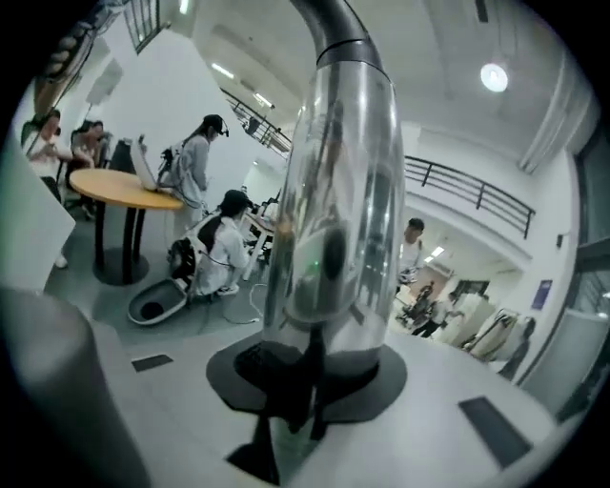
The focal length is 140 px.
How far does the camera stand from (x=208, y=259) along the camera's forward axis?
0.906m

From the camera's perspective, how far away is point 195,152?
2.802ft

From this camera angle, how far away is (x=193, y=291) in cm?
91.5

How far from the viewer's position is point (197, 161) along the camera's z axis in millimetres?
900

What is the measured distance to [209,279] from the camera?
38.43 inches

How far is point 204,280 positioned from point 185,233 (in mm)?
383

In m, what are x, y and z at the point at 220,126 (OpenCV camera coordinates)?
(-0.796, -1.071, 0.940)

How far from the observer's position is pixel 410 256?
1.461 metres

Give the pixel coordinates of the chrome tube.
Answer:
(334, 210)

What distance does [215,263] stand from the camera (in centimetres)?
96.8

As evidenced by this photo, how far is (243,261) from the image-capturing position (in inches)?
47.50

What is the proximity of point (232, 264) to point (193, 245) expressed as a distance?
36.4 cm

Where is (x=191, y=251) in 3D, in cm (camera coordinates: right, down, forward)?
(-83.0, 3.7, 83.9)
